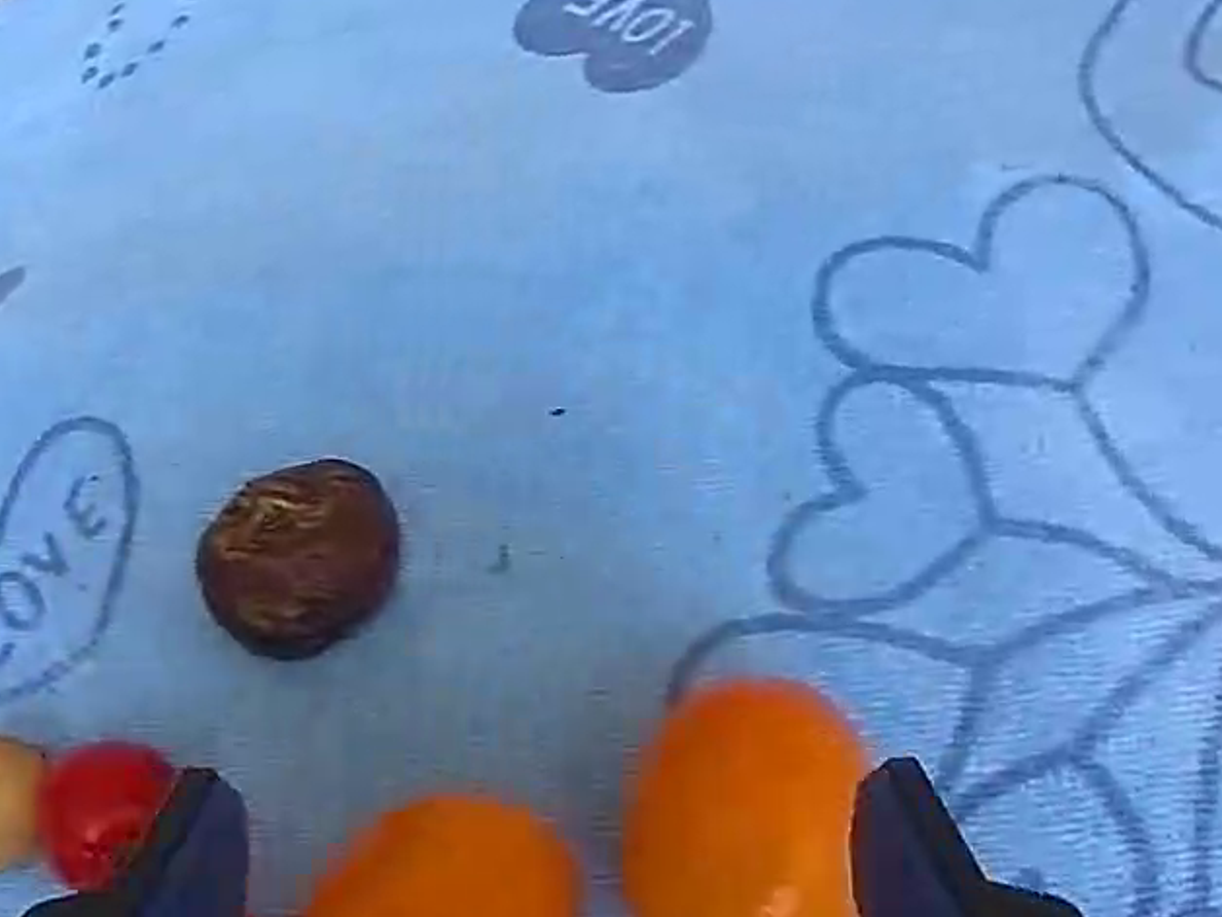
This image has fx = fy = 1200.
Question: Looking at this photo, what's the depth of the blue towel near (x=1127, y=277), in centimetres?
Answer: Approx. 23.0 centimetres

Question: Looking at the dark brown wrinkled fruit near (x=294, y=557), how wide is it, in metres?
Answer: Approx. 0.040 metres

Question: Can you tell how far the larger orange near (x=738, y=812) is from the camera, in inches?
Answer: Approx. 5.8 inches

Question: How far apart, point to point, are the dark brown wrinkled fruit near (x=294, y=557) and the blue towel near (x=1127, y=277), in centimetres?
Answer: Approx. 17.9 centimetres

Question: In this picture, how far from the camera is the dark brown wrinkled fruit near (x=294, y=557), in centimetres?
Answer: Approx. 21.6 centimetres

